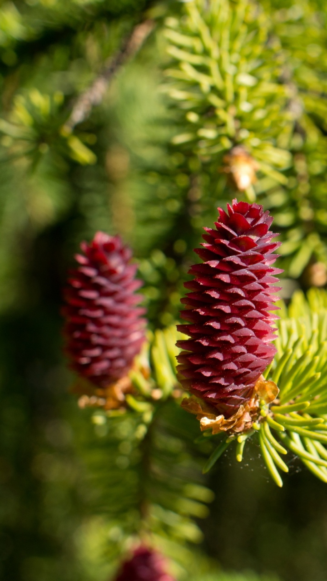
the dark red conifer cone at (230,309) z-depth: 14 cm
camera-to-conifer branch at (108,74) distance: 21 cm
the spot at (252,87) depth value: 19 cm
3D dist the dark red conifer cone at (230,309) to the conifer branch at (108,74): 10 cm
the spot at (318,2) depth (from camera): 21 cm
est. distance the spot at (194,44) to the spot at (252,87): 2 cm
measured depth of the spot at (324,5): 20 cm
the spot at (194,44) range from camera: 19 cm
